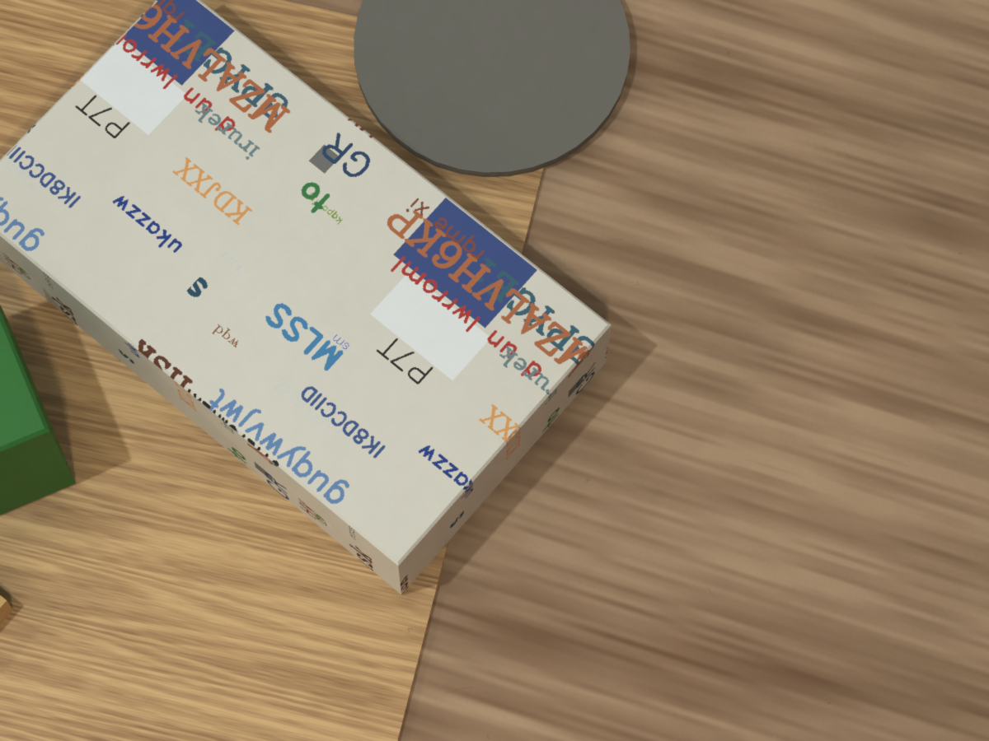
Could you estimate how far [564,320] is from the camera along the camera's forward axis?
83.5 centimetres

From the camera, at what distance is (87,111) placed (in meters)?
0.856

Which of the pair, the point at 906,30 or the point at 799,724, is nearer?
the point at 799,724

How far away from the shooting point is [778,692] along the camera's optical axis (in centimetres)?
84.0

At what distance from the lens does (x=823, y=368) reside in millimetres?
873

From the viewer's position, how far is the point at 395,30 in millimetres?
902

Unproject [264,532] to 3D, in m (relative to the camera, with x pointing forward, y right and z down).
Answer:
(0.852, -0.071, 0.050)

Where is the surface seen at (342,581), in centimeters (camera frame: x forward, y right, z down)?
(84.8, -4.7, 6.5)

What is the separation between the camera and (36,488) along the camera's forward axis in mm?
844

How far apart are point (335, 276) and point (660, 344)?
0.109 meters

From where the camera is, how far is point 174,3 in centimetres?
86.8

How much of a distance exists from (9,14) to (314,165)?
0.130 m

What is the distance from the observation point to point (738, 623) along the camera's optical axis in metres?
0.847

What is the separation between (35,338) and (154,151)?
0.239ft

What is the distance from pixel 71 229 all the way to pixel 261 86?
7.4 centimetres

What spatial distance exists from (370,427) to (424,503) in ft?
0.094

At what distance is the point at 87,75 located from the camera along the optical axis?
0.860m

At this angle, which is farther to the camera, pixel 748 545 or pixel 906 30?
pixel 906 30

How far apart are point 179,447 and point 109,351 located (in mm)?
39

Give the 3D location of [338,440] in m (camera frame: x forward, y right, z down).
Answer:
(0.823, -0.047, 0.021)

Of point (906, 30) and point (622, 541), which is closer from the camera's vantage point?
point (622, 541)
